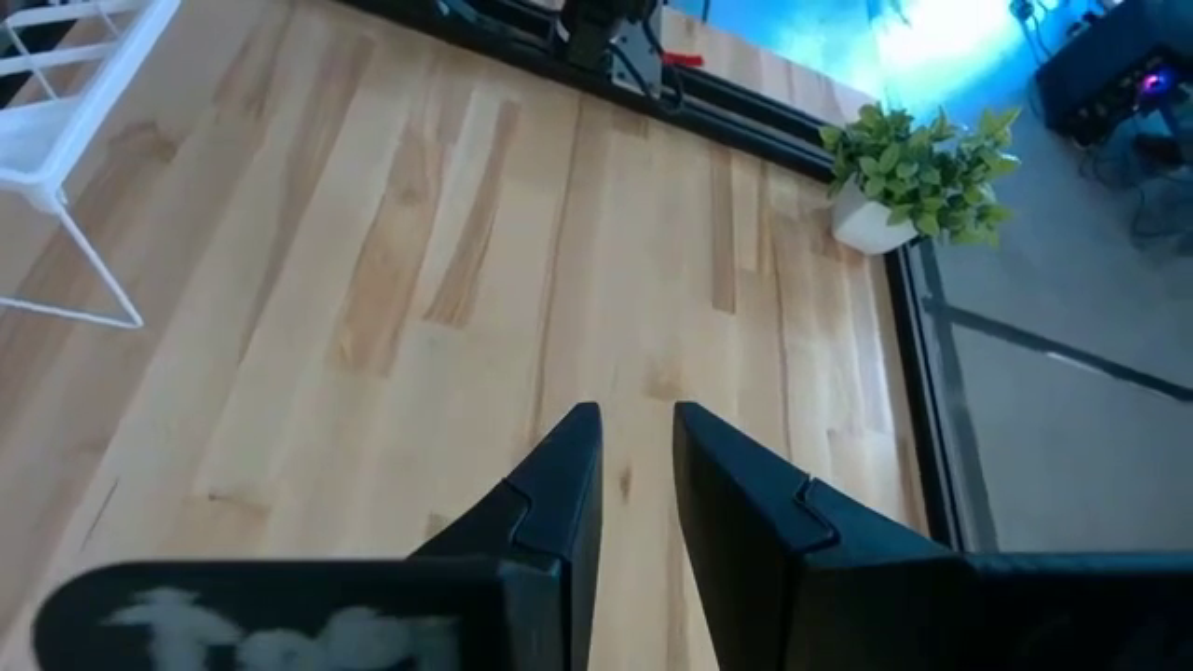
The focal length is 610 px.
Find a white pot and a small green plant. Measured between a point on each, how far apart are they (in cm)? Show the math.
White pot: at (863, 232), depth ≈ 59.9 cm
Small green plant: at (921, 168), depth ≈ 51.5 cm
Difference across the image ≈ 4.3 cm
Depth difference = 59.9 − 51.5 = 8.4 cm
Total distance = √(difference across the image² + depth difference²) = √(4.3² + 8.4²) = 9.4 cm
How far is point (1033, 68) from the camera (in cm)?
315.6
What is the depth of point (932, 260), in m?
2.114
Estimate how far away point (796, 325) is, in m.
0.551
